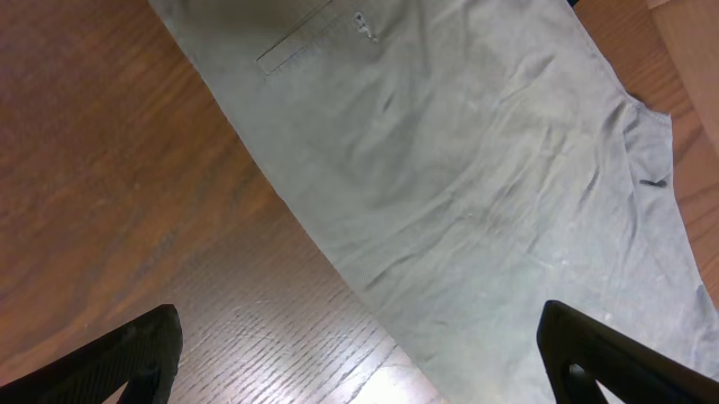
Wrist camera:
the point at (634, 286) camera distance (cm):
33.2
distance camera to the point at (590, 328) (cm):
7.6
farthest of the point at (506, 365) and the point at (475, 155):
point at (506, 365)
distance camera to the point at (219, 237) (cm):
25.4
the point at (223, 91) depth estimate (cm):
22.7
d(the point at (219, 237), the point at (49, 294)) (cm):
11.1
